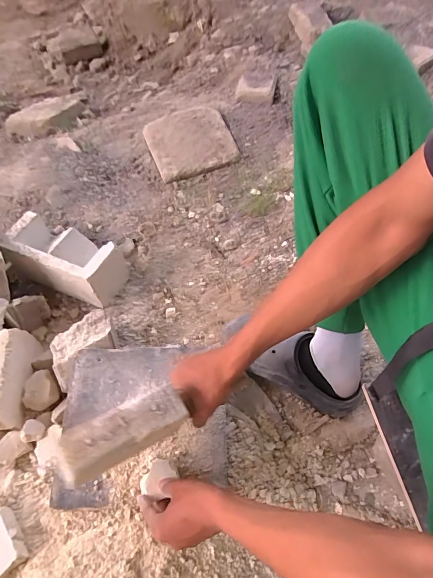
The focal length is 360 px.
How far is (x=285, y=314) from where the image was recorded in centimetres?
40.8

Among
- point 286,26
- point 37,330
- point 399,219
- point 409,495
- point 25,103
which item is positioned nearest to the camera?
point 399,219

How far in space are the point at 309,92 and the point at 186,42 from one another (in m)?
1.253

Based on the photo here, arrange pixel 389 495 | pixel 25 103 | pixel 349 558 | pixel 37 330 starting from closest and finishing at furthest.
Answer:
1. pixel 349 558
2. pixel 389 495
3. pixel 37 330
4. pixel 25 103

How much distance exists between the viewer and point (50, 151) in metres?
1.072

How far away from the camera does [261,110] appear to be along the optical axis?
3.423 feet

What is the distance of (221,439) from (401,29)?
1431 mm

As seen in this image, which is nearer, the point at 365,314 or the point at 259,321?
the point at 259,321

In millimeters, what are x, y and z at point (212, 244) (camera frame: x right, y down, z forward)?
(3, -84, 850)

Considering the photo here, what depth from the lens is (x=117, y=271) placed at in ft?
2.691

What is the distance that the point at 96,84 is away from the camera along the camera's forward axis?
160.3cm

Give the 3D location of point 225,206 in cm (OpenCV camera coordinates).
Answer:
(3.4, -17.6, 90.6)

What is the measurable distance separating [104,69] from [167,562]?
175.3 centimetres

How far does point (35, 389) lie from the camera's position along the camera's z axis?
0.635 meters

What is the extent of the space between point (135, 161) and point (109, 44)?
1008mm

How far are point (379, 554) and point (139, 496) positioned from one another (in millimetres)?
355

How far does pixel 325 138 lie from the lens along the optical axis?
412 millimetres

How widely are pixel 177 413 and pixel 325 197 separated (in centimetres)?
31.2

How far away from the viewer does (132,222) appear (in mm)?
889

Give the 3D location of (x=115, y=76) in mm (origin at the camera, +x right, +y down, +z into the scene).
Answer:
(-361, -781, 1629)

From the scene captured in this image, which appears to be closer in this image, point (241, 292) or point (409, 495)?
point (409, 495)

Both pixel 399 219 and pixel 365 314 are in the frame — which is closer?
pixel 399 219

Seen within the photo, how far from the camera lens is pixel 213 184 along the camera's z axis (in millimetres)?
935
